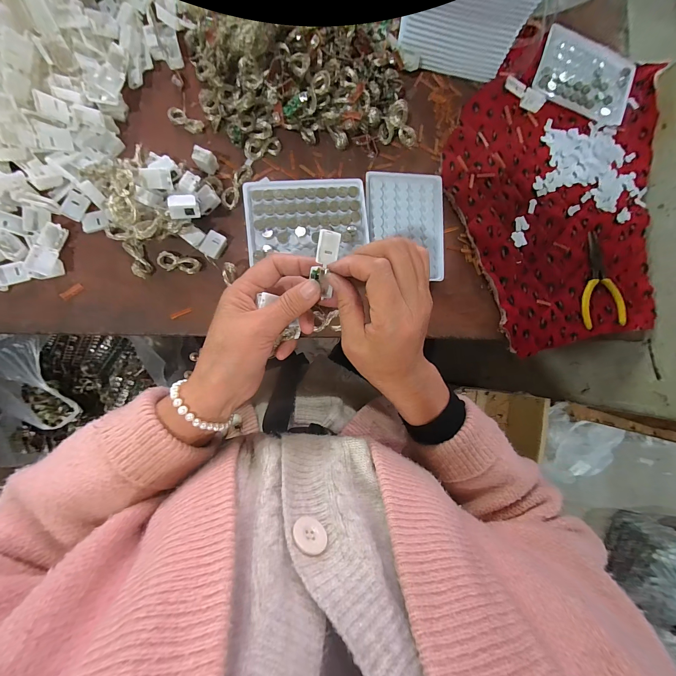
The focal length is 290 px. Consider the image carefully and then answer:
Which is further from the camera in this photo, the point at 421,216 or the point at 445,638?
the point at 421,216

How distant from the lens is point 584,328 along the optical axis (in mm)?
370

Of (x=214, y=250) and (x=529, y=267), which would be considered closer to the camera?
(x=214, y=250)

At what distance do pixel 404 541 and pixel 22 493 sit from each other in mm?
284

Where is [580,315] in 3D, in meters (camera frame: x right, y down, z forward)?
(0.310, -0.029, 0.370)

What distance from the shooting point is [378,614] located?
0.535 feet

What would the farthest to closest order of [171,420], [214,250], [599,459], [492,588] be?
1. [599,459]
2. [214,250]
3. [171,420]
4. [492,588]

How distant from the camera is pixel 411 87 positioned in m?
0.374

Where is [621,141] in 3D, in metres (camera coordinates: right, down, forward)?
(0.385, -0.266, 0.393)

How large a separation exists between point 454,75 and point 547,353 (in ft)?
1.589

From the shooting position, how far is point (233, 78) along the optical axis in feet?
1.108

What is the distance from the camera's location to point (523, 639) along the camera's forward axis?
157mm

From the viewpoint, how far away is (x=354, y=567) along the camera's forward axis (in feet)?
0.594

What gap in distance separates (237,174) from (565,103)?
0.440 meters

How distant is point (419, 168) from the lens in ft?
1.203

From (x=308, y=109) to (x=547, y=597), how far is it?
0.474 metres

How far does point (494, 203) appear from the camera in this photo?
1.188 ft

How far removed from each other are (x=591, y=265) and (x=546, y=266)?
0.065 meters

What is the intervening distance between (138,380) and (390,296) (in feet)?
1.757

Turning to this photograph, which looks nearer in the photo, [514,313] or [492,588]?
[492,588]

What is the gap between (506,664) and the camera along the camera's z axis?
14.8 cm

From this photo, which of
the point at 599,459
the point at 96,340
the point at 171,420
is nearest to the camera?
the point at 171,420

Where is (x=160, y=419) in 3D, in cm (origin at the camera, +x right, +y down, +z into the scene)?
(-14.0, 6.4, 22.8)
